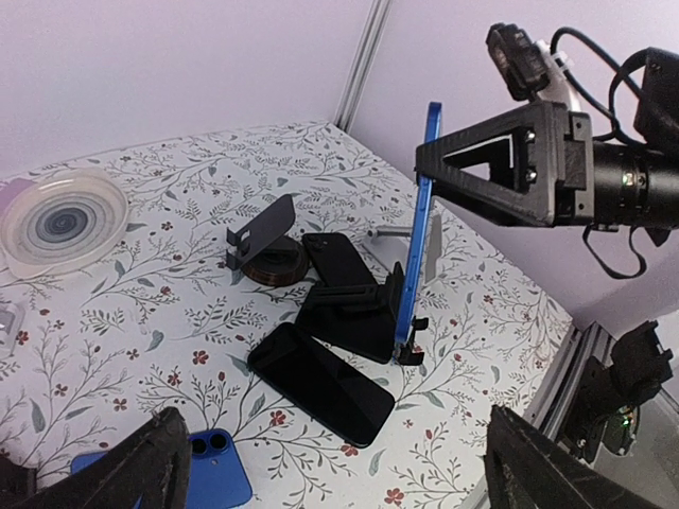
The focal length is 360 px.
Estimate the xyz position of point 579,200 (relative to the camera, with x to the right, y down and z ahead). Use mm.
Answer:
(130, -26, 161)

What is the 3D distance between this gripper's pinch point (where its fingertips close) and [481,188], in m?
0.140

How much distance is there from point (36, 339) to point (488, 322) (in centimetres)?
56.2

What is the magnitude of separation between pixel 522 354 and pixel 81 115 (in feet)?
2.507

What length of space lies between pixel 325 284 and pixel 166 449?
0.351 meters

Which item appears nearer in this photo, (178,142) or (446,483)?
(446,483)

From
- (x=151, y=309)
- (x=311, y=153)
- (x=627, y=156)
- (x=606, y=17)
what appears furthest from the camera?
(x=311, y=153)

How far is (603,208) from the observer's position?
180mm

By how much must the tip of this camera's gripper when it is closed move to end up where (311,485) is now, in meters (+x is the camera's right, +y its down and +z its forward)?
(-0.022, 0.151, 0.172)

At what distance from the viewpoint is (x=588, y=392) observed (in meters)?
0.400

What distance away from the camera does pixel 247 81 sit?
2.085 feet

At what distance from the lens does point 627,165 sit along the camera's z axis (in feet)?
0.560

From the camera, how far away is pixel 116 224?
0.403 metres

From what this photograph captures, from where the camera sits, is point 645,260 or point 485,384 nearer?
point 485,384

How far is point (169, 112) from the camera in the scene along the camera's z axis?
57.0 centimetres

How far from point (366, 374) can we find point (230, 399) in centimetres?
14.4

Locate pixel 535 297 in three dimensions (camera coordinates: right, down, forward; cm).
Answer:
(34.7, 8.4, 56.3)

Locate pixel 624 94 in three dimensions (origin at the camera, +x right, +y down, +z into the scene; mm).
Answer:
(475, -255, 427)

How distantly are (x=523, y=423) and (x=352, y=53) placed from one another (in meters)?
0.843

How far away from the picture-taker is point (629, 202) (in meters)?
0.174

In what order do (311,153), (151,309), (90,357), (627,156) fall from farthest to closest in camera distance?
(311,153)
(151,309)
(90,357)
(627,156)

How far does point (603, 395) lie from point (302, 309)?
419 mm

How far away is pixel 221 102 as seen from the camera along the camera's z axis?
631 millimetres

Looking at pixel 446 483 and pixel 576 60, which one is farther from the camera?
pixel 576 60

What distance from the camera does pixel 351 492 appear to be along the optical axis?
26.9 centimetres

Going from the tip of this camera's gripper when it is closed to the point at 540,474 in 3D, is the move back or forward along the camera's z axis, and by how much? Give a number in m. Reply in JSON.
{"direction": "back", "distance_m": 0.033}

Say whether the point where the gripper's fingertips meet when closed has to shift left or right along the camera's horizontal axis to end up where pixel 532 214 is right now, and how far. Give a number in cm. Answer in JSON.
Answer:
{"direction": "right", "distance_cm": 9.8}
